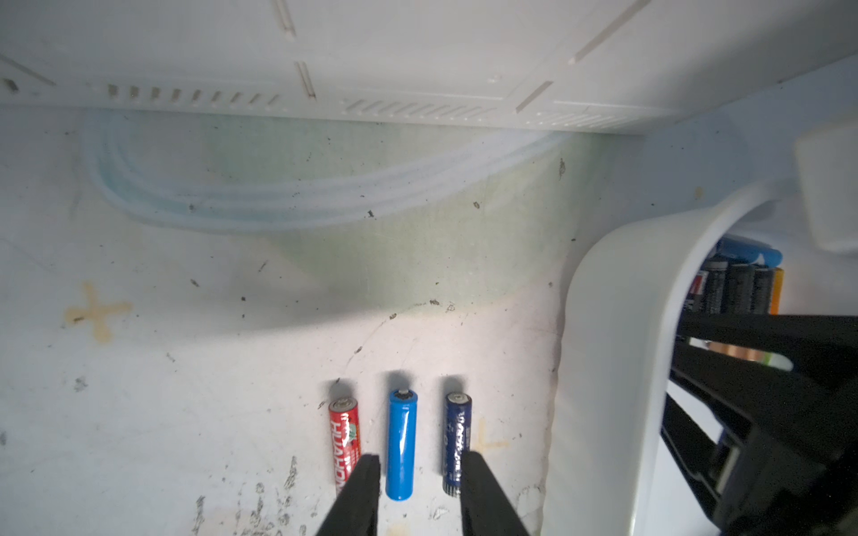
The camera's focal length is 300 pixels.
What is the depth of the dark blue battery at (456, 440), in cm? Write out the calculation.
Actual size ~ 4.9 cm
Edge pixels: (454, 496), (459, 393)
Size in the image = sqrt((459 - 454)**2 + (496 - 393)**2) = 103 px
Distance from the camera = focal length * actual size / size in the image = 300 * 4.9 / 103 = 14.3 cm
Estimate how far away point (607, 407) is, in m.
0.117
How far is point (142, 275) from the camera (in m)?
0.123
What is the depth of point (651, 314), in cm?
9.6
